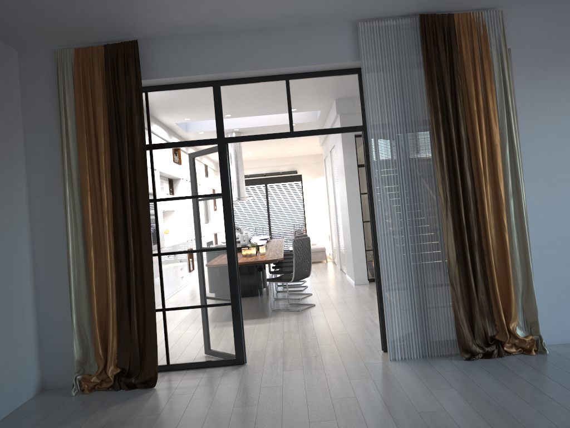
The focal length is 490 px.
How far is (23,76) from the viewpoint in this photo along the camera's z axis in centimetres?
450

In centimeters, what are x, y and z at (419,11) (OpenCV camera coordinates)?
(120, -170, 442)

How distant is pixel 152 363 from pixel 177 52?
2.76 m

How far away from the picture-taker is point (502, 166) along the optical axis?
4.41m

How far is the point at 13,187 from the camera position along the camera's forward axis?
425cm

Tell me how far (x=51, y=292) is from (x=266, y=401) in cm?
222

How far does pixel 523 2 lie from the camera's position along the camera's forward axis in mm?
4425

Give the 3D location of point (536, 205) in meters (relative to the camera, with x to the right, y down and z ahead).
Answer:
(2.27, 0.04, 4.46)

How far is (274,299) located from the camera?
807 cm

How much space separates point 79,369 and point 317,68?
346 cm

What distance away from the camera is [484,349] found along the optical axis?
4207 mm

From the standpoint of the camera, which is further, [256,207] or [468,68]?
[256,207]

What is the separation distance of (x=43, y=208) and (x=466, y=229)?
3.78 metres

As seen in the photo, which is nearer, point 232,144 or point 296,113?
point 296,113

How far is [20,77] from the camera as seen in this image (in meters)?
4.50

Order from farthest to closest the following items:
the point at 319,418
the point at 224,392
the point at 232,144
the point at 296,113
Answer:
the point at 232,144 → the point at 296,113 → the point at 224,392 → the point at 319,418

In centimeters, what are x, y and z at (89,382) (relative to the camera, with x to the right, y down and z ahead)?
(-169, 156, 427)

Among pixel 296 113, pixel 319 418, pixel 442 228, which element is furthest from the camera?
pixel 296 113

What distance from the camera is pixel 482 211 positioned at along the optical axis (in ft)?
14.3

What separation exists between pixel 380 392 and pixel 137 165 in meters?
2.73

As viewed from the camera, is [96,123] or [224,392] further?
[96,123]

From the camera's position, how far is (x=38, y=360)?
14.4 feet

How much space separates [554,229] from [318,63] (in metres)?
2.60
